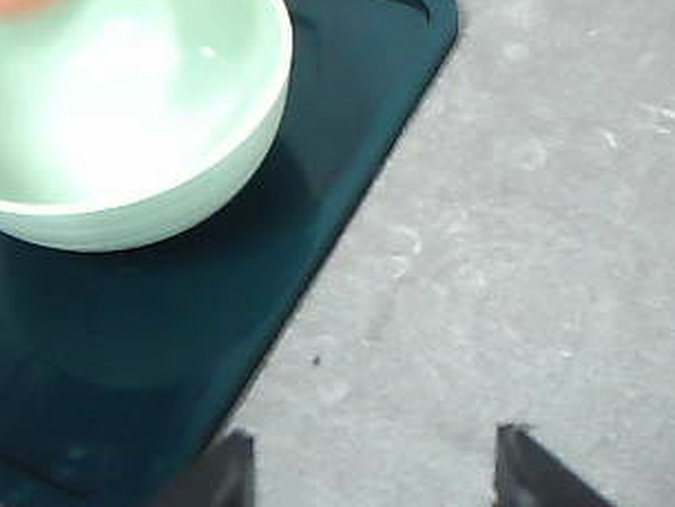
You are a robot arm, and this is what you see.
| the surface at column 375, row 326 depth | 35 cm |
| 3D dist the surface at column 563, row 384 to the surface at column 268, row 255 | 11 cm |
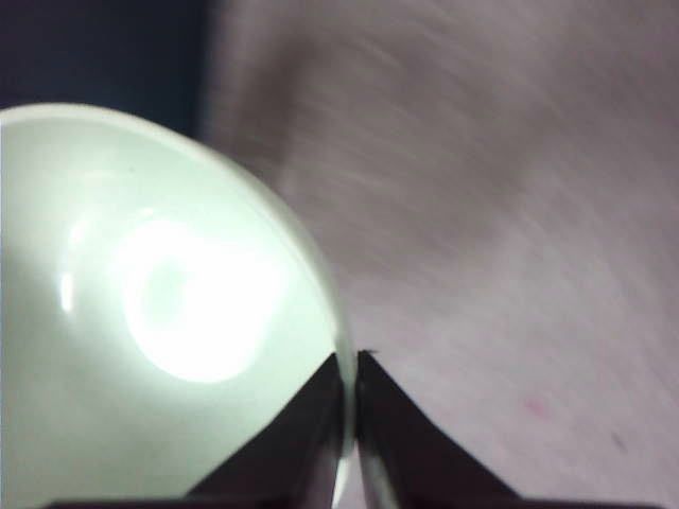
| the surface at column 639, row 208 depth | 20 cm |
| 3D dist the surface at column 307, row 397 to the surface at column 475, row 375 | 15 cm |
